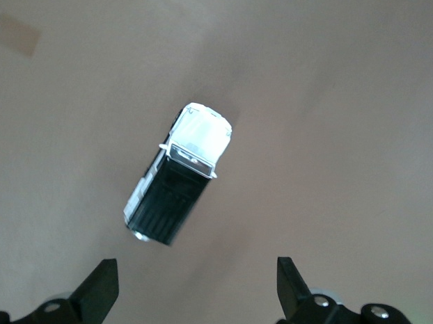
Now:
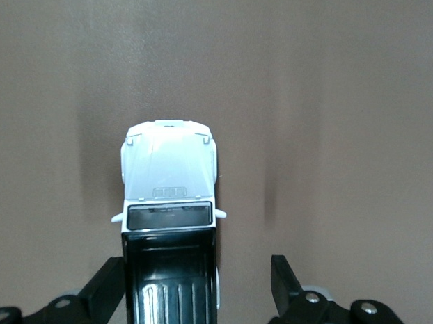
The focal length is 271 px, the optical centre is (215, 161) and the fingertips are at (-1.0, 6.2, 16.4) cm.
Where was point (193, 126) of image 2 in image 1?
[225, 122]
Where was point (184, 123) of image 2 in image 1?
[221, 118]
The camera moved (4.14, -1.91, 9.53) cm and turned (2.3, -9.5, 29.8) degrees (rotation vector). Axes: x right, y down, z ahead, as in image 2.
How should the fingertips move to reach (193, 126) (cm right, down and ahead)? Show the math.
Match in image 1: (225, 122)
Lens distortion: small
Corrected for the turn = (225, 122) rotated by (-2.3, 9.5, -29.8) degrees = (250, 121)
Parallax in x = 250 - 193 = 57 px
Pixels from centre = 250 - 215 = 35 px
Depth = (focal length × move right - pixels from centre × move ahead) / parallax = (271 × 4.14 - 35 × 9.53) / 57 = (1121.94 - 333.55) / 57 = 788.39 / 57 = 13.8 cm
Right of the camera = (x - centre x) × depth / focal length = (193 - 215) × 13.8 / 271 = -1.1 cm
Down from the camera = (y - centre y) × depth / focal length = (126 - 161) × 13.8 / 271 = -1.8 cm
Offset = (right, down, depth) - fingertips = (-1.1, -1.8, 13.8) - (-1.0, 6.2, 16.4) = (-0.1, -8.0, -2.6) cm
If I closed now, would that point be between the fingertips? no
